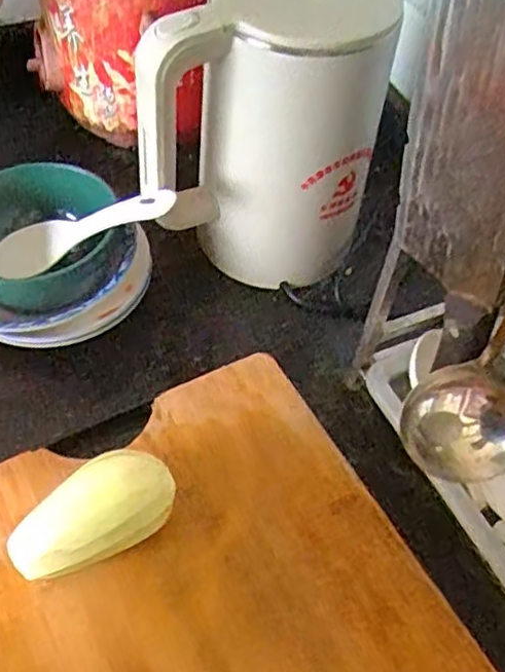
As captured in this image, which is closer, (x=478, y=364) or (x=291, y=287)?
(x=478, y=364)

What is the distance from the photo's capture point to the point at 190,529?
47.7cm

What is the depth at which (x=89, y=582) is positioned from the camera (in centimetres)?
45.1

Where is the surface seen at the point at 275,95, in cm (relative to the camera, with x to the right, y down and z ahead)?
(1.6, -18.0, 52.2)

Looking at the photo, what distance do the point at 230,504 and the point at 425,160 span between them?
0.26 meters

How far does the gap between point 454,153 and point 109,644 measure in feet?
1.17

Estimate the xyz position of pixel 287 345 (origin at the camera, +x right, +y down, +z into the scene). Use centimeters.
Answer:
(3.1, 0.9, 62.8)

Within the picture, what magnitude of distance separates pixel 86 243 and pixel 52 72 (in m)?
0.28

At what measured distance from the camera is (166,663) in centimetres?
43.1

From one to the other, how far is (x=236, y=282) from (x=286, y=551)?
0.25 meters

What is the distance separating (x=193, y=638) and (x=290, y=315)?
0.30 metres

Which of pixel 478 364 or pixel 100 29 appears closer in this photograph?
pixel 478 364

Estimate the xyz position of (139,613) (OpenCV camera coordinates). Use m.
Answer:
(-0.074, 0.181, 0.446)

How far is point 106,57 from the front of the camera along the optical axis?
650 mm

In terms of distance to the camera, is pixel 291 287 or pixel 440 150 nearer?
pixel 440 150

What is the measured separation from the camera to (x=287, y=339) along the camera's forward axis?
629mm

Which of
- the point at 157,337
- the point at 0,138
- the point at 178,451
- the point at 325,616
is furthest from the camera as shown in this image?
the point at 0,138

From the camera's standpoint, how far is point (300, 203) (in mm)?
594

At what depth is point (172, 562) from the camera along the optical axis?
18.28 inches

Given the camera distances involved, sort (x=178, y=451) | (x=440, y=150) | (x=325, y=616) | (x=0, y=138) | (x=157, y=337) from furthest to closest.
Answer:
(x=0, y=138) → (x=157, y=337) → (x=178, y=451) → (x=325, y=616) → (x=440, y=150)

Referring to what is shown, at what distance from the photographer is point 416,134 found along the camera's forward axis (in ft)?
1.27

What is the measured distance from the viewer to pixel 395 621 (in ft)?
1.49

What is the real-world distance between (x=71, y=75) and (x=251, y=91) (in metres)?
0.27
